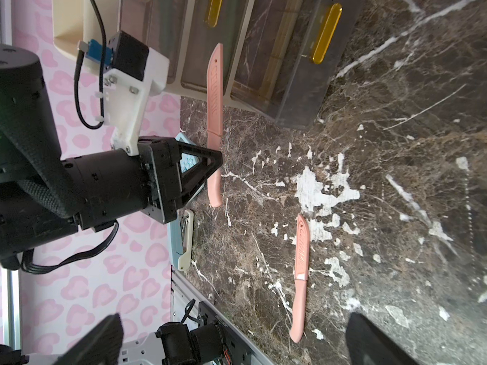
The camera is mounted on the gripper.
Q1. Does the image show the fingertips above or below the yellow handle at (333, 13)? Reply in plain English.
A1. In the image, the fingertips are below the yellow handle at (333, 13).

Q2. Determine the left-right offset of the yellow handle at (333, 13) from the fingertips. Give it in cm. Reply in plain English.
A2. 9.6 cm right or so.

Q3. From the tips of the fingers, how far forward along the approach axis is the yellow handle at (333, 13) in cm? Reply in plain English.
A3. Approximately 21.9 cm.

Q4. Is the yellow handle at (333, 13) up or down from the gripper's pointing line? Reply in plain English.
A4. Move the gripper up.

